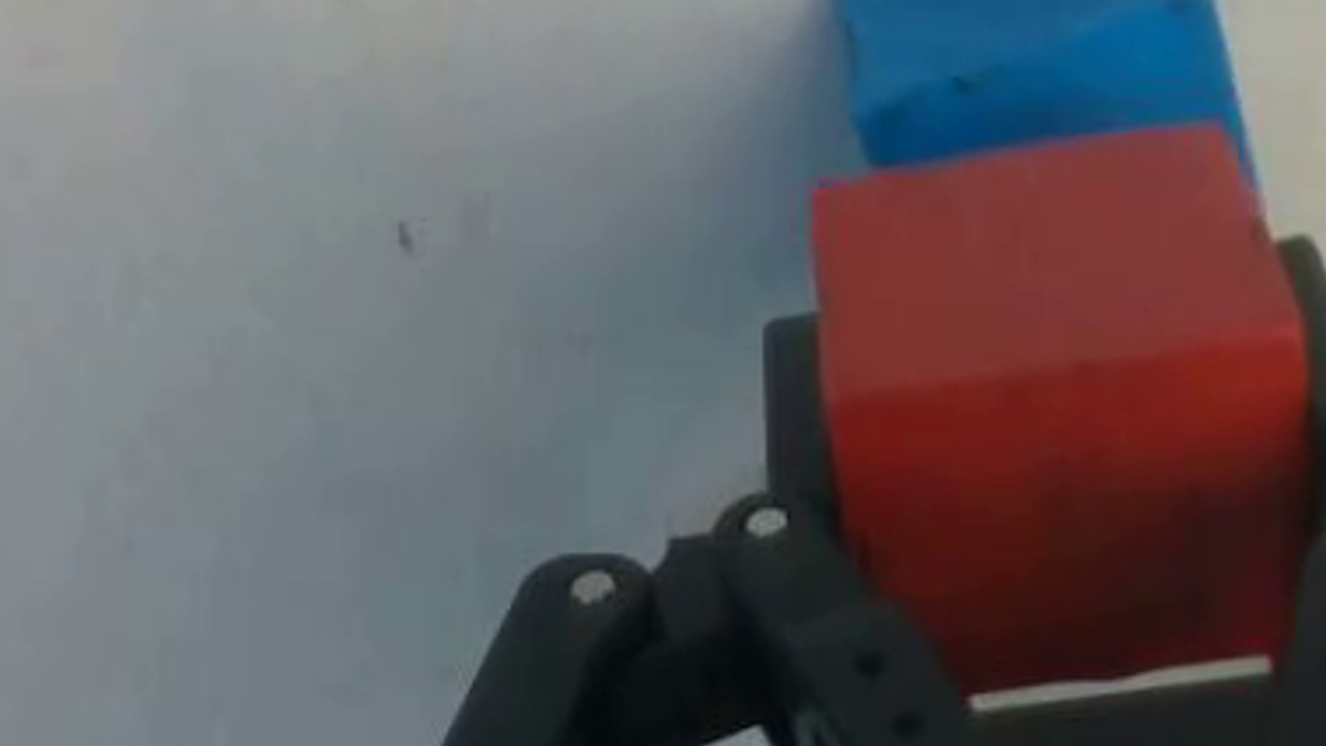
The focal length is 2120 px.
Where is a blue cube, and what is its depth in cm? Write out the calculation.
Position in the image: (1033, 15)
Endpoints: (848, 90), (1217, 10)
Size in the image = sqrt((1217 - 848)^2 + (90 - 10)^2) = 378 px
True size ≈ 4.9 cm
Depth = focal length * true size / size in the image = 2120 * 4.9 / 378 = 27.5 cm
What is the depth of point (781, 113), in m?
0.333
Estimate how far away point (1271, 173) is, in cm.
34.3
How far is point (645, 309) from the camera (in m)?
0.354
